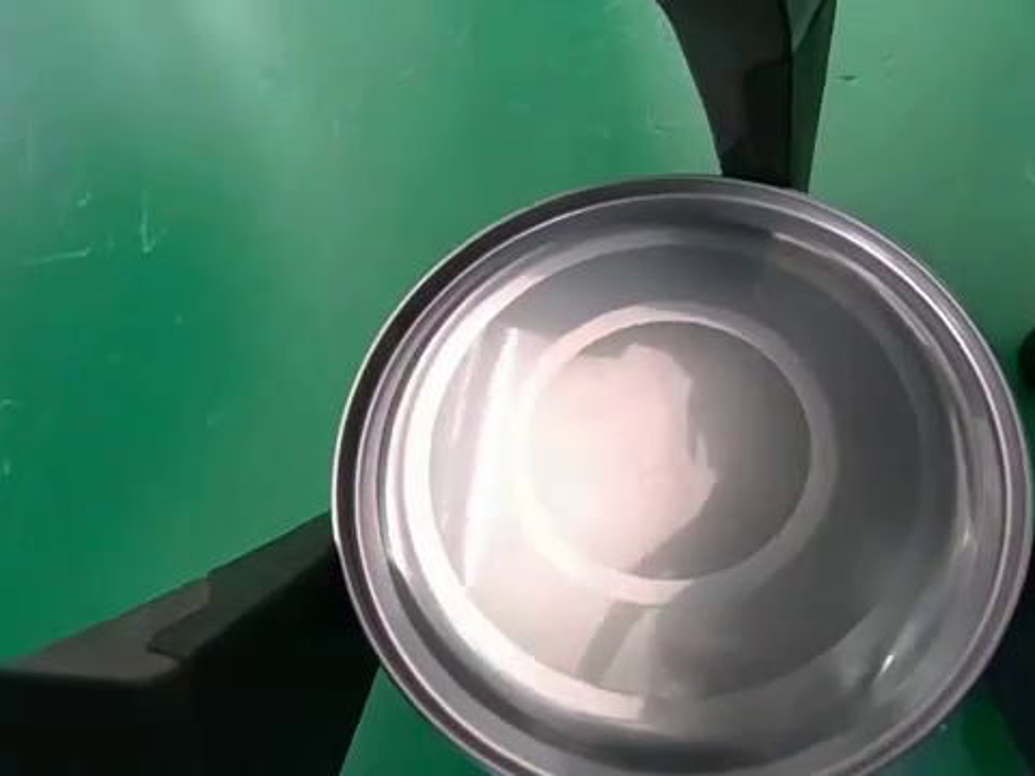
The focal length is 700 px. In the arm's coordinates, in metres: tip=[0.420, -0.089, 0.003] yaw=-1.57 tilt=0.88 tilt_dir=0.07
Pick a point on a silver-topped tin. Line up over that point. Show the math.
Silver-topped tin: pixel (684, 468)
Going straight down, the gripper lands at: (674, 516)
Error right in the picture ≈ 0.001 m
Error up in the picture ≈ -0.002 m
Picture right, in the arm's axes = (cos(yaw), sin(yaw)) = (cos(-1.57), sin(-1.57)) = (0.001, -1.000)
Picture up, in the arm's axes = (-sin(yaw), cos(yaw)) = (1.000, 0.001)
Move = error right × picture right + error up × picture up = 0.001 × (0.001, -1.000) + (-0.002) × (1.000, 0.001) = (-0.002, -0.001) m
Goal = tip + move = (0.420, -0.089) + (-0.002, -0.001) = (0.418, -0.090) m
Length of the move = √((-0.002)² + (-0.001)²) = 0.002 m
Lined up already (within 0.02 m)? 0.002 < 0.02, so yes
